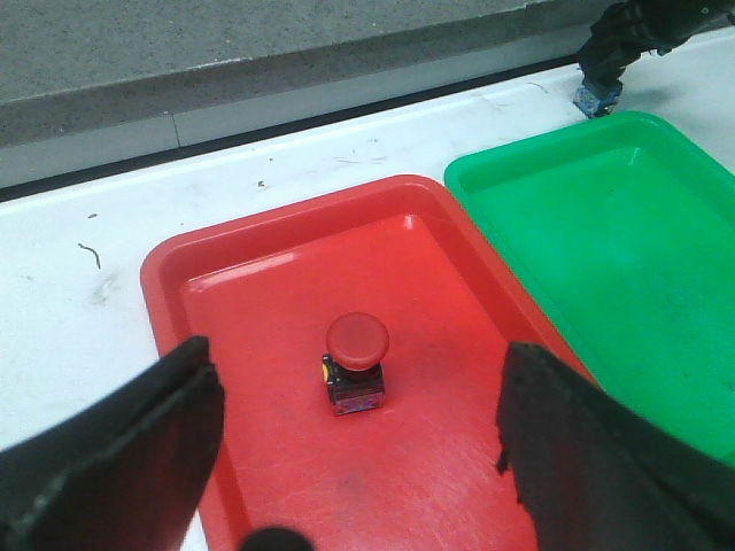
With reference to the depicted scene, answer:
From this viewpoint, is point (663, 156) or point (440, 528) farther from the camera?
point (663, 156)

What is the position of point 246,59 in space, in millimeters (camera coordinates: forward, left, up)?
(496, 107, 167)

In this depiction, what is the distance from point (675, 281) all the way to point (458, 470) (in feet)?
0.845

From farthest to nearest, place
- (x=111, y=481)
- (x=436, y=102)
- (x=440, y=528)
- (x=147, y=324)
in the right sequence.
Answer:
1. (x=436, y=102)
2. (x=147, y=324)
3. (x=440, y=528)
4. (x=111, y=481)

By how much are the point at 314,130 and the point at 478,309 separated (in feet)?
0.871

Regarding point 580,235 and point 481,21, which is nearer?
point 580,235

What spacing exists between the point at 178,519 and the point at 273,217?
1.241 ft

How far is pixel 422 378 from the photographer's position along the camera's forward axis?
0.406 m

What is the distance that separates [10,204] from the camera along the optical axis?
19.56 inches

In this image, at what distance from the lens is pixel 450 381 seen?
1.330ft

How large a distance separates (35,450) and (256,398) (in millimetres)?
330

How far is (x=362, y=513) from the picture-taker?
34.5cm

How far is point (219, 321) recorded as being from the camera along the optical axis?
42.8 cm

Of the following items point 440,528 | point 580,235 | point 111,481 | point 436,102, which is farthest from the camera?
point 436,102

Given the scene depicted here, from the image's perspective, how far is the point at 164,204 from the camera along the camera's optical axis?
0.507m

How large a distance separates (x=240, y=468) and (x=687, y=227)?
0.436m

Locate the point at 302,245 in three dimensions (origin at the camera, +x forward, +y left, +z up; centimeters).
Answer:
(48.0, 5.6, 0.4)

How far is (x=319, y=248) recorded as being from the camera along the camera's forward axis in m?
0.481

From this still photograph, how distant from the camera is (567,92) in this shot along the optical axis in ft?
2.162

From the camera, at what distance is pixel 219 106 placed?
1.731 ft

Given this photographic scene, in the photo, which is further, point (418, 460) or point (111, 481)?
point (418, 460)

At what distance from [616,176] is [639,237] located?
82 mm

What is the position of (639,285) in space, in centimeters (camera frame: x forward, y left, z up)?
(47.4, -22.6, -3.0)
